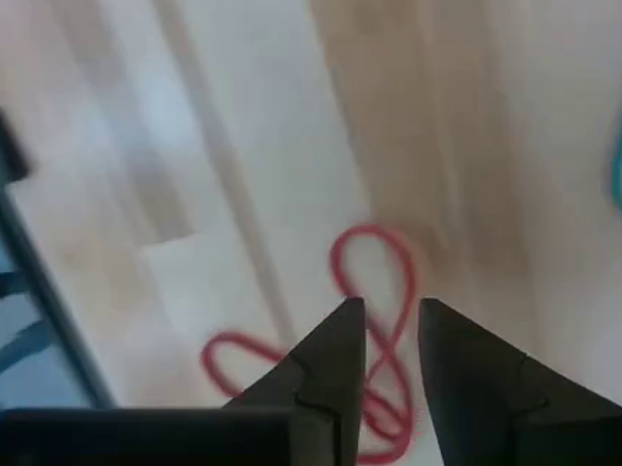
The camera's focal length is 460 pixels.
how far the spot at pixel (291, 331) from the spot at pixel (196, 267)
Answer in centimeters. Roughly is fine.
4 cm
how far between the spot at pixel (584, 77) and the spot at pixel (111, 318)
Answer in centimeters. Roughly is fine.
18 cm
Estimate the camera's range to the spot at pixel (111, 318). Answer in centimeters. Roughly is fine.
19 cm
